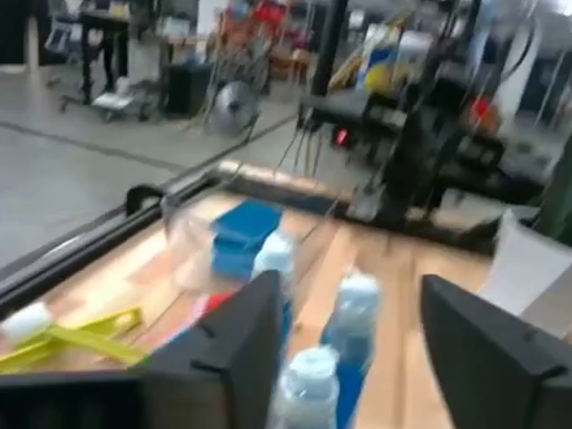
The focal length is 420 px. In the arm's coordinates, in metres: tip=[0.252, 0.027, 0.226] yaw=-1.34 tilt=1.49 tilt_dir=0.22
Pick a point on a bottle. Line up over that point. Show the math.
Bottle: at (353, 322)
Spot straight below the gripper: below the image
Gap right in the image: about 0.030 m
Gap up in the image: about 0.134 m
Image right, in the arm's axes = (cos(yaw), sin(yaw)) = (cos(-1.34), sin(-1.34)) = (0.229, -0.973)
Image up, in the arm's axes = (-sin(yaw), cos(yaw)) = (0.973, 0.229)
Move = gap right * image right + gap up * image up = 0.030 * (0.229, -0.973) + 0.134 * (0.973, 0.229) = (0.137, 0.001) m
New position = tip + move = (0.252, 0.027) + (0.137, 0.001) = (0.389, 0.028) m
Length of the move = sqrt(0.137^2 + 0.001^2) = 0.137 m
Lined up before moving (within 0.02 m)? 0.137 >= 0.02, so no
